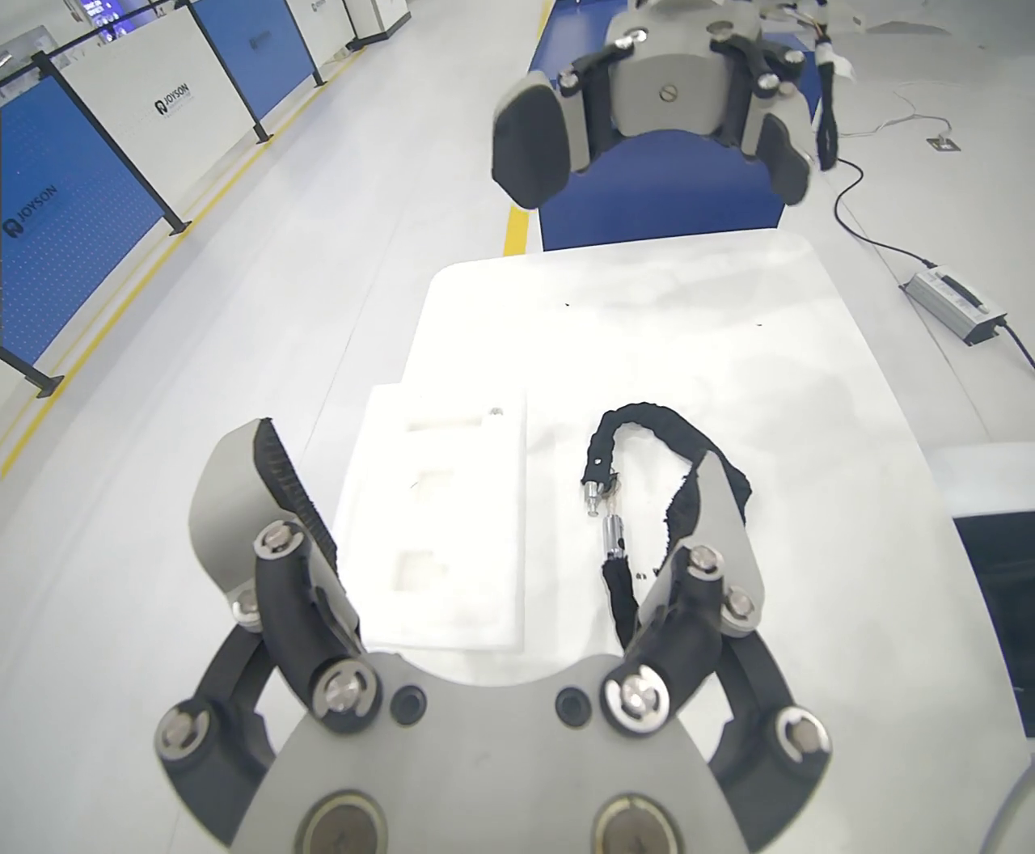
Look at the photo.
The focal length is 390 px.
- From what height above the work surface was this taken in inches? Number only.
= 15.6
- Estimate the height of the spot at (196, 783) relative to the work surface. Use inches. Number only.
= 13.1
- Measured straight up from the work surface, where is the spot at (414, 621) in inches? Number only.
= 1.5
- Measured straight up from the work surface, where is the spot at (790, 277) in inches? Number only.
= 0.0
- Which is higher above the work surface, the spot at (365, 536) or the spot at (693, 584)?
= spot at (693, 584)
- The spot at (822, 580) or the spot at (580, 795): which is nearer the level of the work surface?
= spot at (822, 580)
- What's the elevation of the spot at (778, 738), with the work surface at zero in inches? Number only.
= 12.3
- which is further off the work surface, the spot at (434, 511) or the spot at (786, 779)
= spot at (786, 779)
